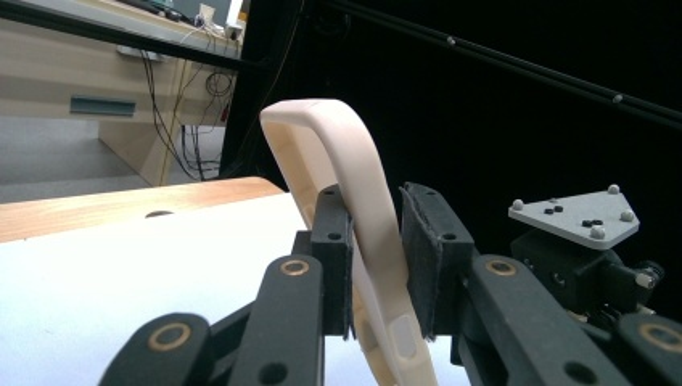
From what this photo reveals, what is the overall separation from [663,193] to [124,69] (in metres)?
1.76

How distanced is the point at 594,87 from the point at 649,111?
0.465 feet

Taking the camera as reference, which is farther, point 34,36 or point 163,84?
point 163,84

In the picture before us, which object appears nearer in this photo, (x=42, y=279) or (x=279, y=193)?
(x=42, y=279)

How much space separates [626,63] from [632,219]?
1.04 m

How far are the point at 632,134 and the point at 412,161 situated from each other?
2.143 ft

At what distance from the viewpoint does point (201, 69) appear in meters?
1.54

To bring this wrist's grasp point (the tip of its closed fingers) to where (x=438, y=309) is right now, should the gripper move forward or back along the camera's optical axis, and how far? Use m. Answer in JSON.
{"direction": "back", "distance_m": 0.033}

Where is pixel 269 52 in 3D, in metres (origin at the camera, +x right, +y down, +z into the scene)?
(-0.291, -0.563, 1.397)

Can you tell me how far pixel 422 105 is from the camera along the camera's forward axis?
127.5 cm

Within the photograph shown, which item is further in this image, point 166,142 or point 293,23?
point 166,142

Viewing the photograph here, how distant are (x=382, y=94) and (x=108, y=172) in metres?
1.30

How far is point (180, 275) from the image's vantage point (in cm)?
35.0

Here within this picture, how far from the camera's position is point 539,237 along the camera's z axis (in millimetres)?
196

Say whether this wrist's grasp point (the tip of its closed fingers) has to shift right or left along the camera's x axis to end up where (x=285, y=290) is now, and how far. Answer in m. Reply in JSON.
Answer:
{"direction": "left", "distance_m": 0.020}

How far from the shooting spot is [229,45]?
1.57m

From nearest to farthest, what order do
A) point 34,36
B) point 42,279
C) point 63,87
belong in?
point 42,279
point 34,36
point 63,87

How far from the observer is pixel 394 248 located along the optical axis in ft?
0.32

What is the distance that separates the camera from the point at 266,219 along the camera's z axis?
0.51m

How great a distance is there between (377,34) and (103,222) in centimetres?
121.8

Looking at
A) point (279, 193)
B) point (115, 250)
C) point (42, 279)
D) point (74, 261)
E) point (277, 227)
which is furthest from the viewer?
point (279, 193)

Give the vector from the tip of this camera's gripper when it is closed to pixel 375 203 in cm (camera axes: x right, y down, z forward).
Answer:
(0.0, -0.4, -1.8)

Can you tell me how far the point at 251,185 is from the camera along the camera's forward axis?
2.083ft

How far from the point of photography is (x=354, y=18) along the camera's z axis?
4.596ft

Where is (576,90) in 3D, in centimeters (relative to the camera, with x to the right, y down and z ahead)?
(66.8, -29.0, 98.5)

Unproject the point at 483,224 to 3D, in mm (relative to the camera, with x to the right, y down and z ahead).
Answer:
(486, 109, 1198)

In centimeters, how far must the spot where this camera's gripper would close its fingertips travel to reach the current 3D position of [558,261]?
12.6
